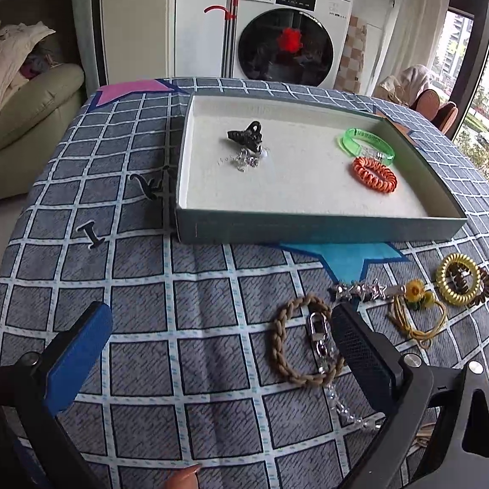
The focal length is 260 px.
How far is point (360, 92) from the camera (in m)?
1.266
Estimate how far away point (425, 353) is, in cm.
13.3
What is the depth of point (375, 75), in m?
1.204
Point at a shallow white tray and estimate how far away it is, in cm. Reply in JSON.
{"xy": [305, 194], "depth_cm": 22.7}
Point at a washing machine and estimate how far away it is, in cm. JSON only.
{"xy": [291, 24], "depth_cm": 93.4}
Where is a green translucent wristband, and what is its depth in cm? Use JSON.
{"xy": [347, 142], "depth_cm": 30.0}
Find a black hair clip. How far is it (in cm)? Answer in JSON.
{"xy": [249, 138], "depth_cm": 25.7}
